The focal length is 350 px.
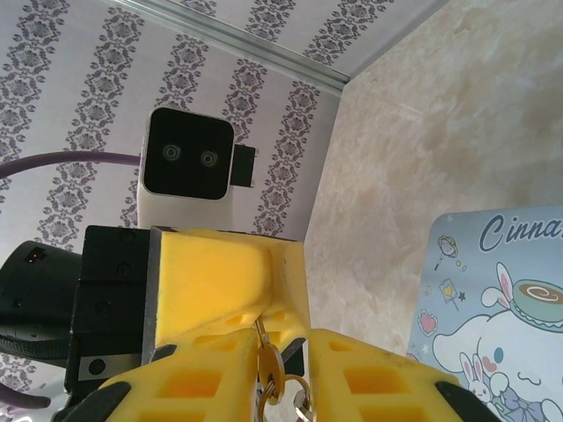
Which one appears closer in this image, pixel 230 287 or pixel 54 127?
pixel 230 287

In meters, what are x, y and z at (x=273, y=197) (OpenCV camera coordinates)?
(-0.019, -0.039, 0.783)

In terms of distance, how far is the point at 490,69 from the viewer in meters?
0.354

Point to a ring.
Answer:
(295, 392)

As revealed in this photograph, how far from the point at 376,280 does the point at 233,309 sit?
38.6 centimetres

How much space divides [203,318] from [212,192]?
94 millimetres

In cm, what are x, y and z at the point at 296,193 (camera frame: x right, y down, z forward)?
(3.5, -4.8, 79.7)

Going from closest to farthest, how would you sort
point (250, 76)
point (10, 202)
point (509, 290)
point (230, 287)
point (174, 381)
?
point (174, 381)
point (230, 287)
point (509, 290)
point (10, 202)
point (250, 76)

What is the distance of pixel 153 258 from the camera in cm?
11.8

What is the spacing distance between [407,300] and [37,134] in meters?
0.706

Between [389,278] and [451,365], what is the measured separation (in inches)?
8.33

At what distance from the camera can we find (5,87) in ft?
2.086

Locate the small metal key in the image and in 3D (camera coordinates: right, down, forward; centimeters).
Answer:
(274, 362), at (-0.2, 3.9, 9.0)

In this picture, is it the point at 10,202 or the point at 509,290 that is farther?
the point at 10,202

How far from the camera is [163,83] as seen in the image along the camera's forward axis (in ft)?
2.350

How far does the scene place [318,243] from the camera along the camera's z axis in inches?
25.97

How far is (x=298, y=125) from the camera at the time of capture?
2.625 feet

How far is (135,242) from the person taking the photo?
0.153 meters

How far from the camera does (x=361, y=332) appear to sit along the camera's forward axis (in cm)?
44.6
